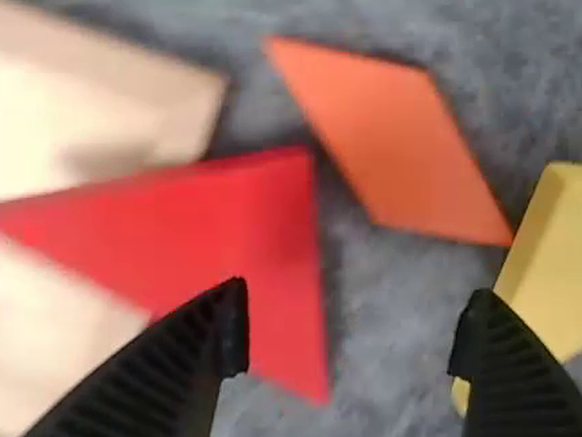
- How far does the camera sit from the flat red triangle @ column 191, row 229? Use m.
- Approx. 0.138m
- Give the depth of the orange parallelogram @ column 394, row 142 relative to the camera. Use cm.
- Approx. 14.2cm
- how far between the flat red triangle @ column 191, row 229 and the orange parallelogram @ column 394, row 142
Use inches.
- Approx. 2.0in
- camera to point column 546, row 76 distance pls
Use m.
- Approx. 0.146m
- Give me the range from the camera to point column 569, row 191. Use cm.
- Approx. 13.3cm
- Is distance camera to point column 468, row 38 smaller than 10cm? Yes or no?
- No
